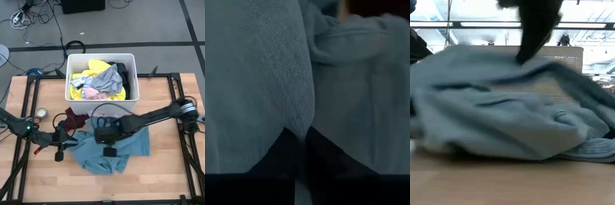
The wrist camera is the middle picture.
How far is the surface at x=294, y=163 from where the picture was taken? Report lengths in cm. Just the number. 6.7
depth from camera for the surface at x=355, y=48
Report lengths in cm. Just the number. 17.0
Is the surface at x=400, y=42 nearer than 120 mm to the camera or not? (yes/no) No
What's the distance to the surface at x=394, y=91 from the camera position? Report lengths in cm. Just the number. 17.8
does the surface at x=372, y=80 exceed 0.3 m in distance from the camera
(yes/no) No
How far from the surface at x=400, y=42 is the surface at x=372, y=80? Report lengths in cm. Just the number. 4.2
